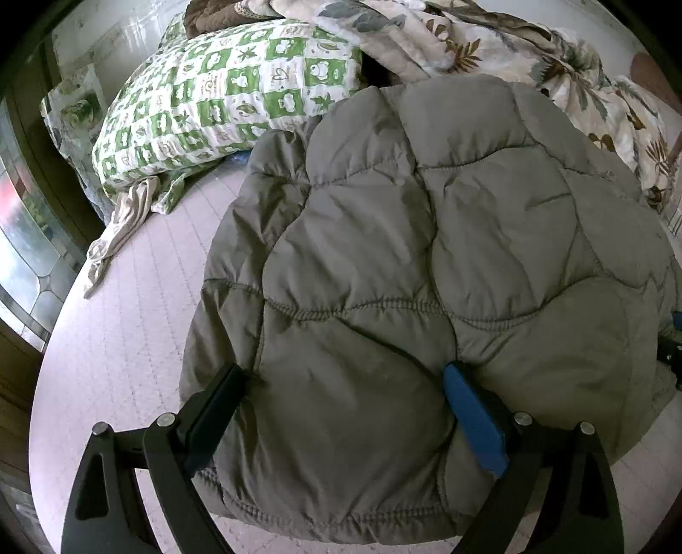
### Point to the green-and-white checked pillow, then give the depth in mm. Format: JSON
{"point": [226, 98], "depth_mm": 226}

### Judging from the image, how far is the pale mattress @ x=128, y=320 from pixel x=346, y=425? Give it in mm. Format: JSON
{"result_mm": 276}

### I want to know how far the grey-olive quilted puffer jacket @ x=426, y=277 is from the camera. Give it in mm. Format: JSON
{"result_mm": 117}

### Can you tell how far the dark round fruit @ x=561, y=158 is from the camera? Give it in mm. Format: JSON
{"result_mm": null}

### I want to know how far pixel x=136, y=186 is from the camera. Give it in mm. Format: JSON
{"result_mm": 309}

